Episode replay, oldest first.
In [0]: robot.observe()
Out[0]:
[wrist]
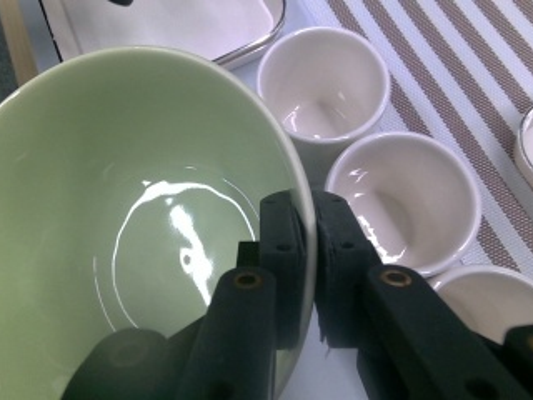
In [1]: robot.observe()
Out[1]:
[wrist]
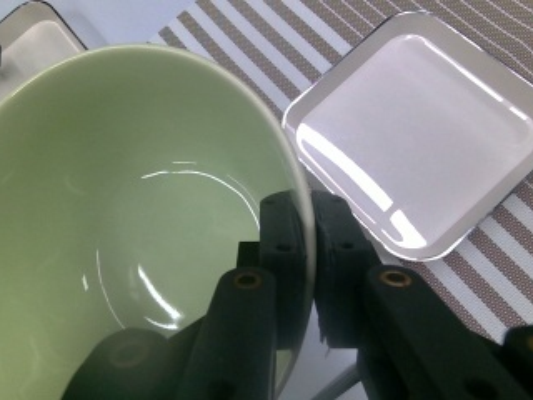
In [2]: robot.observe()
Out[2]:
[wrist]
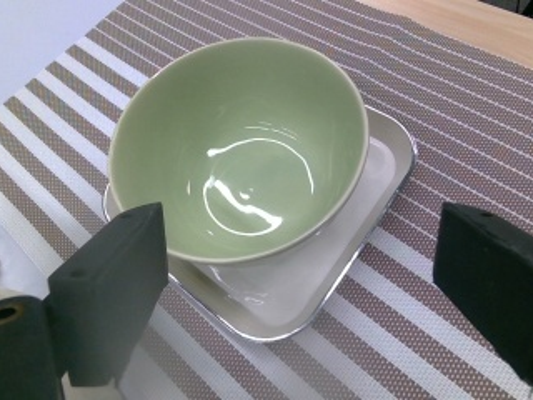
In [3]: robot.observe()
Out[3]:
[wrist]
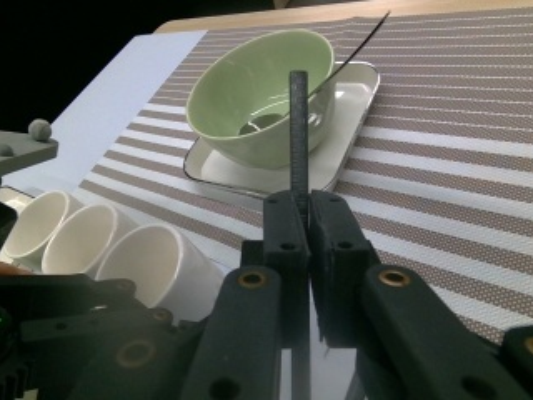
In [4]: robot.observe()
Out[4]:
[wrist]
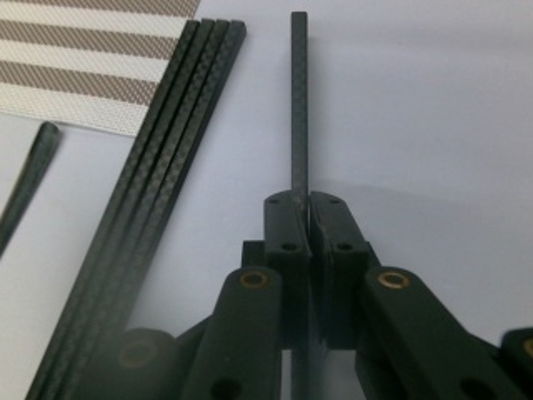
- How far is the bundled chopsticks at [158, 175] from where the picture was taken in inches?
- Around 5.1 in.
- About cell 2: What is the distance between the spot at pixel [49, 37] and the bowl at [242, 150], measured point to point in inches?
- Around 9.3 in.
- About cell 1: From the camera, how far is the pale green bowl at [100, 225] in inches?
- Around 5.9 in.
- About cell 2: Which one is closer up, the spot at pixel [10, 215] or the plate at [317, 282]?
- The plate at [317, 282].
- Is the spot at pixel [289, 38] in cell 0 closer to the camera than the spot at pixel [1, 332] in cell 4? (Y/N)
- N.
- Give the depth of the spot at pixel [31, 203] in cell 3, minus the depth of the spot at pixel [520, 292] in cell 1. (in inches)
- 2.7 in.
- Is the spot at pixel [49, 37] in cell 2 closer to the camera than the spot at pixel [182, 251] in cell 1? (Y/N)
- N.
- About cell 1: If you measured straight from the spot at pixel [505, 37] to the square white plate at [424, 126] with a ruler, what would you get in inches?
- Around 3.7 in.
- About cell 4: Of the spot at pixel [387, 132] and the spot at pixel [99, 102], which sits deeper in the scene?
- The spot at pixel [99, 102].
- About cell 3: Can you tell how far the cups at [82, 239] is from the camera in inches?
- Around 10.7 in.
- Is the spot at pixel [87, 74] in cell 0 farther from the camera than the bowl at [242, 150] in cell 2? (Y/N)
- N.
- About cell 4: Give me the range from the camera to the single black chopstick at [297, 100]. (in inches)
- Around 4.9 in.
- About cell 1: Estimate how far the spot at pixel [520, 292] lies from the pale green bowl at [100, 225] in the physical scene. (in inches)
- Around 10.0 in.
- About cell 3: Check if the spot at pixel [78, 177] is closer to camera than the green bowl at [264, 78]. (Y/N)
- N.
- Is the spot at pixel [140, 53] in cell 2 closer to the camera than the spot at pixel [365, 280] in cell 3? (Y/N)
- N.
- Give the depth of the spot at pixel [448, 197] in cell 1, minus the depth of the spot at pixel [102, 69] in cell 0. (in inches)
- 6.1 in.
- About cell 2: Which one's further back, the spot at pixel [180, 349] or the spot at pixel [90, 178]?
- The spot at pixel [90, 178].
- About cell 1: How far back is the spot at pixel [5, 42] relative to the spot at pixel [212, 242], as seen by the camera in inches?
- Around 8.1 in.
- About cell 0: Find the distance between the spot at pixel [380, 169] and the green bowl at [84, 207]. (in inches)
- Around 5.4 in.
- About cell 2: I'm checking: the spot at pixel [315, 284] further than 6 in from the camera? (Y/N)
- Y.
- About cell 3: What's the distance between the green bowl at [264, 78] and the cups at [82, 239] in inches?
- Around 7.9 in.
